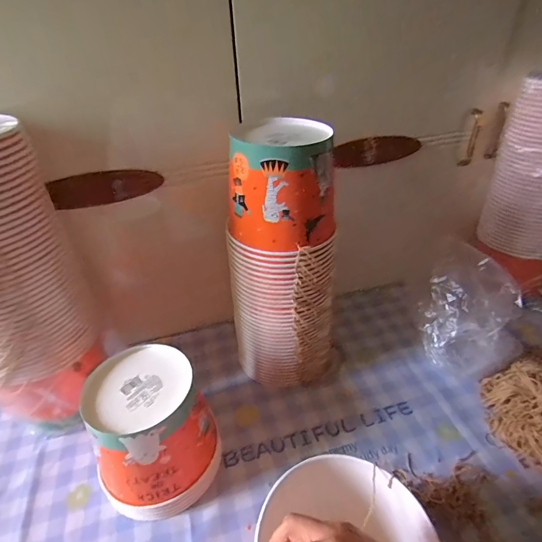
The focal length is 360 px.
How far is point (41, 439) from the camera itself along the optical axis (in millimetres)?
569

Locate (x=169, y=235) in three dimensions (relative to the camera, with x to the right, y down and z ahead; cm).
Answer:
(-27.1, -9.6, 96.8)

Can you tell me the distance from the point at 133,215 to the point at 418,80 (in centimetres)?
84.6

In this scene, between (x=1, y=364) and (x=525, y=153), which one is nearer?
(x=1, y=364)

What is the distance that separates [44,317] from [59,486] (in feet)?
0.810

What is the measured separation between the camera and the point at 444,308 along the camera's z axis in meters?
0.603

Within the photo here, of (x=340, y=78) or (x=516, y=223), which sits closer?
(x=516, y=223)

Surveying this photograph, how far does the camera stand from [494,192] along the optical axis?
2.524 feet

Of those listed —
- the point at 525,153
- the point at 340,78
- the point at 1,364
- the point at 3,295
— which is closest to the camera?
the point at 3,295

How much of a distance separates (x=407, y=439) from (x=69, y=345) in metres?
0.523

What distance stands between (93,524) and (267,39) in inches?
54.67

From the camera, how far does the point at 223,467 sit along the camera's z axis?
0.520 metres

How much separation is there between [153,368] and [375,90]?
3.483ft

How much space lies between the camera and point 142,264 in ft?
3.108

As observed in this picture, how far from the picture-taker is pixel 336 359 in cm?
69.1

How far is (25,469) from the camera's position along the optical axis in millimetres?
533

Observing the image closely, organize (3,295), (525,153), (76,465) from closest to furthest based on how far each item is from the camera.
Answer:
1. (3,295)
2. (76,465)
3. (525,153)

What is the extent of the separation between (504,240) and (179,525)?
82.3cm

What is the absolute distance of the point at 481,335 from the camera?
57.9cm

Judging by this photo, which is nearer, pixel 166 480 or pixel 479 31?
pixel 166 480

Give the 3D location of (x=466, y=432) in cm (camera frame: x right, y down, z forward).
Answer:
(30.4, 25.2, 56.2)

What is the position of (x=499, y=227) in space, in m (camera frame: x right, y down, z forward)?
(0.507, -0.097, 0.803)

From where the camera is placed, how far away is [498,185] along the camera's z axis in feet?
2.448
